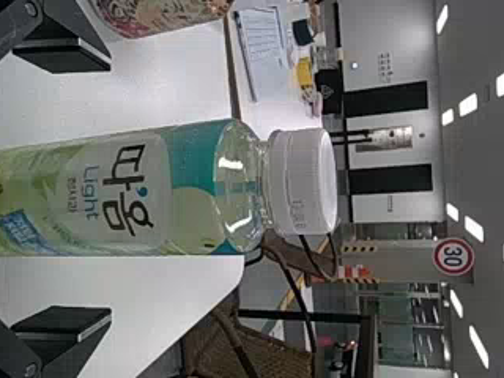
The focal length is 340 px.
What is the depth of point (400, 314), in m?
9.404
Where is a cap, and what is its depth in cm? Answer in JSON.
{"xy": [301, 158], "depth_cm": 11.9}
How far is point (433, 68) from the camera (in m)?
8.308
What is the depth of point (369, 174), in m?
9.217
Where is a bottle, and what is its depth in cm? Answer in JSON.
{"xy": [178, 189], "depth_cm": 11.8}
